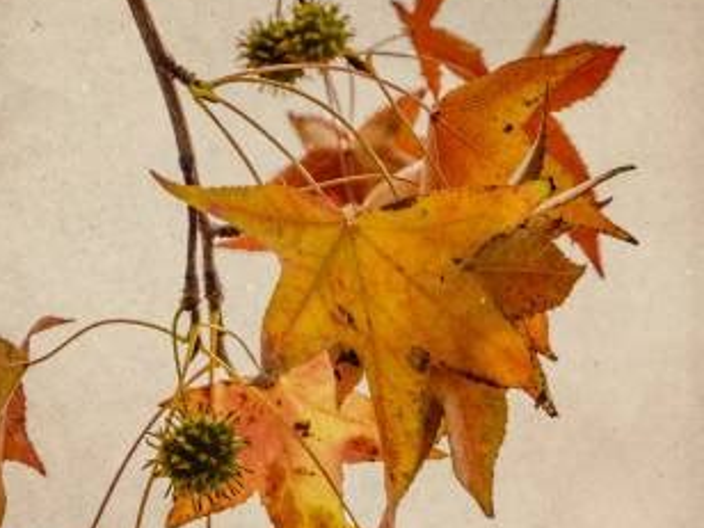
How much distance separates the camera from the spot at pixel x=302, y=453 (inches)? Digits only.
25.4
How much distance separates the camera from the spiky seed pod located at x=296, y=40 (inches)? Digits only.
27.6
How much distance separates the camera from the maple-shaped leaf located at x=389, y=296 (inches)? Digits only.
22.5
